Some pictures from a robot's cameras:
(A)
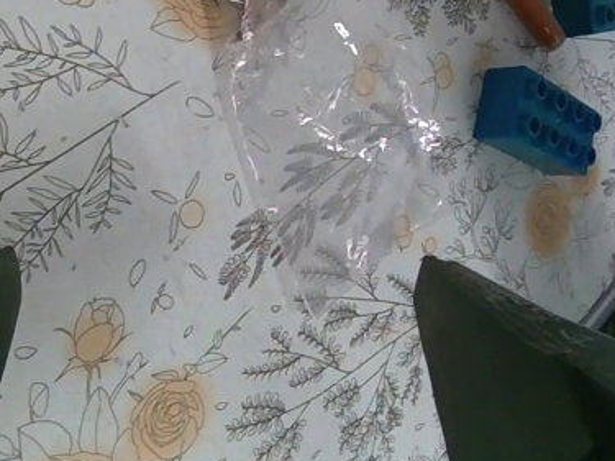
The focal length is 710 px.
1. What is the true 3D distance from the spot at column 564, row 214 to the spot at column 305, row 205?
About 17.4 cm.
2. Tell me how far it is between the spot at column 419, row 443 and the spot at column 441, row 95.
About 14.6 cm apart.
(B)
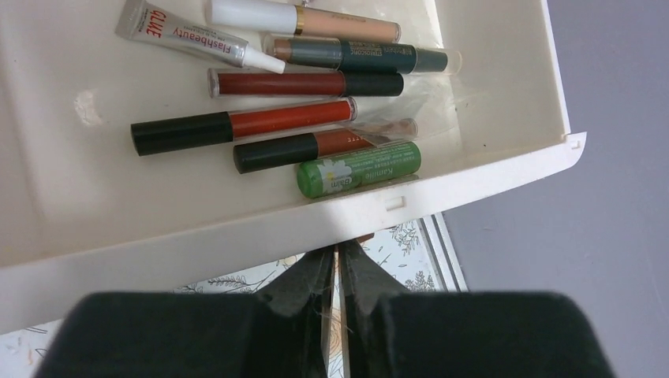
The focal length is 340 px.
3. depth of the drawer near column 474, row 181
Its depth is about 14.5 cm.
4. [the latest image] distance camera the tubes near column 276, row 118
Approximately 16.5 cm.
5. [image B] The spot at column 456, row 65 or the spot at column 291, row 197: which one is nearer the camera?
Looks like the spot at column 291, row 197.
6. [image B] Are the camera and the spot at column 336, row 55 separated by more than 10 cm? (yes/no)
yes
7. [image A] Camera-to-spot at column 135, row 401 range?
Its depth is about 21.4 cm.
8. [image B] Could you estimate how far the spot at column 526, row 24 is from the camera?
About 18.5 cm.
